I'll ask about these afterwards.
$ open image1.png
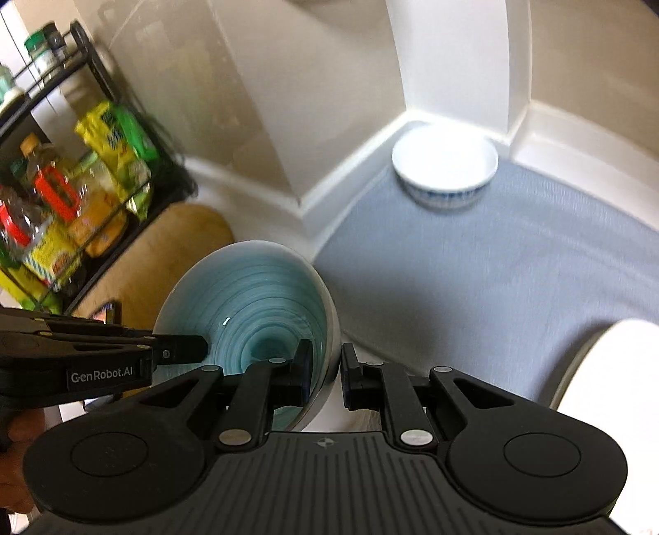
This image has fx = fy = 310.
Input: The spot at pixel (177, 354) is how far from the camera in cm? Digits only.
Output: 15.6
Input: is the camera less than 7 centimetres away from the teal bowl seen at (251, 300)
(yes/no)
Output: no
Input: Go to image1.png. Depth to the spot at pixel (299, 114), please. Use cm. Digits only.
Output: 26.2
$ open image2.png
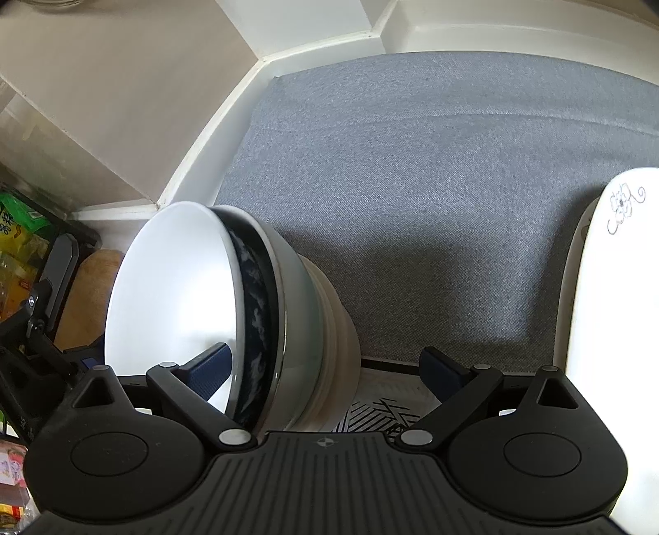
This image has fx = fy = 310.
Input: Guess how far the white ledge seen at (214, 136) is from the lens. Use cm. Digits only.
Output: 26.0
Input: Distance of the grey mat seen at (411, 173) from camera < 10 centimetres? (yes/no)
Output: no
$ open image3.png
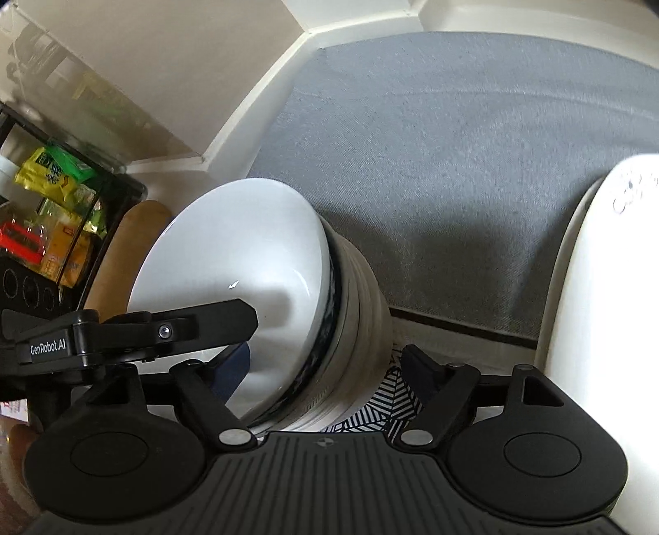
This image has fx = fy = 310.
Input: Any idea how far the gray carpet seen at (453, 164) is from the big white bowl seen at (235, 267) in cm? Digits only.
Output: 15.5
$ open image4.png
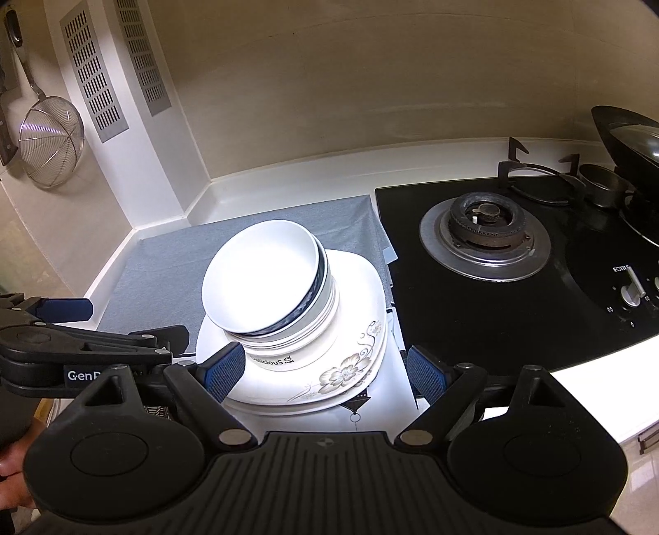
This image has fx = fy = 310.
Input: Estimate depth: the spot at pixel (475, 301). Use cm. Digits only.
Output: 32.7
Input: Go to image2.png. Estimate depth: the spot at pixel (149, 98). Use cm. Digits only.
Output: 19.7
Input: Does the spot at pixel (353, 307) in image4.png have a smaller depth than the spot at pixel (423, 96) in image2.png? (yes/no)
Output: no
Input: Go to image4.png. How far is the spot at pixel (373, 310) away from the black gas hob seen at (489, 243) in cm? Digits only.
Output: 18.3
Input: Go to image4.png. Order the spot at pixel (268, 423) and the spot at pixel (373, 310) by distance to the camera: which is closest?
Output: spot at pixel (268, 423)
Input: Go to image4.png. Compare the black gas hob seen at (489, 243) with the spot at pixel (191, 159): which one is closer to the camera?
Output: black gas hob seen at (489, 243)
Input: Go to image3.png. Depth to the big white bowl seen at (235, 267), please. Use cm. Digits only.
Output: 16.0
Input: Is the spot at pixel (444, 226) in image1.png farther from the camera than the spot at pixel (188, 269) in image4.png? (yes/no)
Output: no
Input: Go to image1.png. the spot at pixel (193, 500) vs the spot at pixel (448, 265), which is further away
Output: spot at pixel (448, 265)
